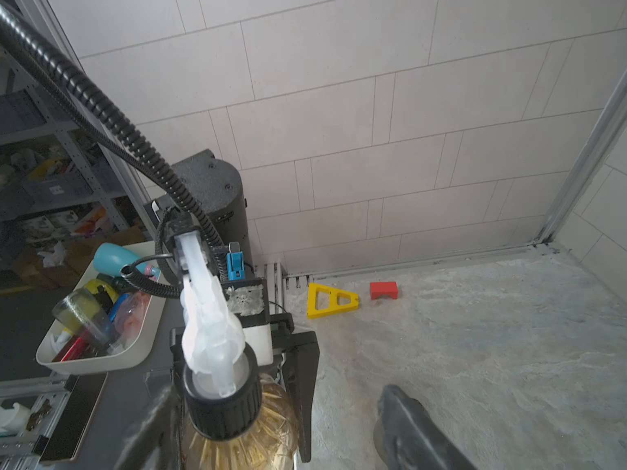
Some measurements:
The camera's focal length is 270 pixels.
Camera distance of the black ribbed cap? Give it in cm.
approximately 10.0 cm
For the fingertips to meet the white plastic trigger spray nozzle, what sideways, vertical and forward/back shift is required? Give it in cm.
2.4 cm to the left, 1.6 cm up and 1.0 cm forward
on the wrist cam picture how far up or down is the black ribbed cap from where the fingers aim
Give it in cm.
1.1 cm down
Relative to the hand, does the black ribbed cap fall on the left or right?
left
